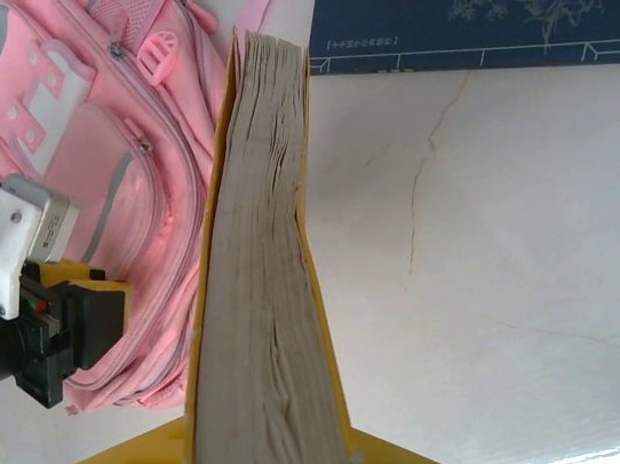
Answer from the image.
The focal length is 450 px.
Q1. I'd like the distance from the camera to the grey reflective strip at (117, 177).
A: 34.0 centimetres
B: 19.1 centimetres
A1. A: 34.0 centimetres

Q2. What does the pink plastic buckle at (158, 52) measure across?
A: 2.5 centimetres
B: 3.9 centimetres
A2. B: 3.9 centimetres

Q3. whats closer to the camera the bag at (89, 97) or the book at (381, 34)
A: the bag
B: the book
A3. B: the book

